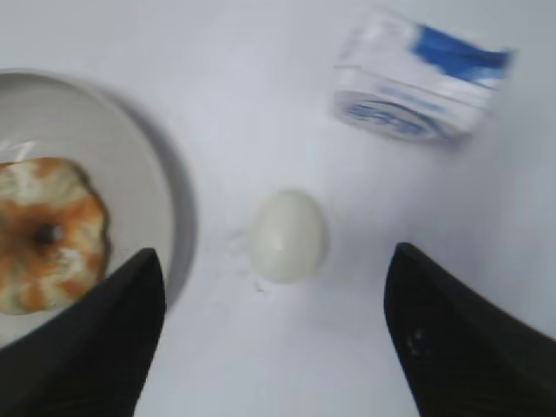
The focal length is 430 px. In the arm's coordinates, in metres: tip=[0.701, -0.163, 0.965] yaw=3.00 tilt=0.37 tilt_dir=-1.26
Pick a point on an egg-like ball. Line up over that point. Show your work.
Egg-like ball: pixel (288, 235)
Where the gripper would land: (314, 203)
Offset right in the image ≈ -0.018 m
Offset up in the image ≈ -0.023 m
Image right, in the arm's axes = (cos(yaw), sin(yaw)) = (cos(3.00), sin(3.00)) = (-0.990, 0.141)
Image up, in the arm's axes = (-sin(yaw), cos(yaw)) = (-0.141, -0.990)
Move = offset right × image right + offset up × image up = -0.018 × (-0.990, 0.141) + (-0.023) × (-0.141, -0.990) = (0.021, 0.020) m
New position = tip + move = (0.701, -0.163) + (0.021, 0.020) = (0.722, -0.143) m
Length of the move = √(0.021² + 0.020²) = 0.029 m
Lined up before moving (within 0.02 m)? 0.029 ≥ 0.02, so no
